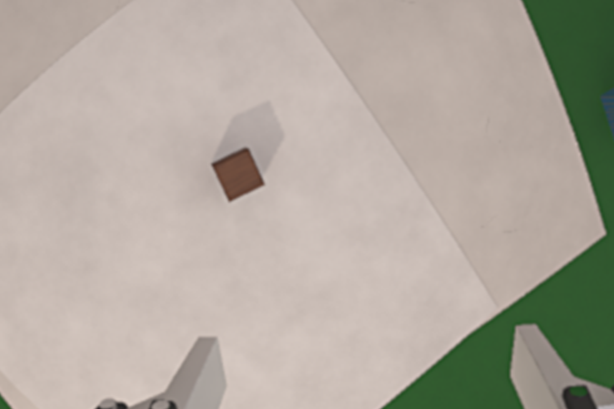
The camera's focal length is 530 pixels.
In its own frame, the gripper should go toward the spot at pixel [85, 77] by 23.4 cm to the left and 8.7 cm up.
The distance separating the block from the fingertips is 29.6 cm.
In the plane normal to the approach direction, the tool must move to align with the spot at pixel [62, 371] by 28.6 cm to the left and 17.4 cm down.
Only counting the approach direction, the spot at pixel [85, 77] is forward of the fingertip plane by 28.3 cm.
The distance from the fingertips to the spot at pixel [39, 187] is 38.1 cm.
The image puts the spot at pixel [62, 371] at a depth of 43.4 cm.
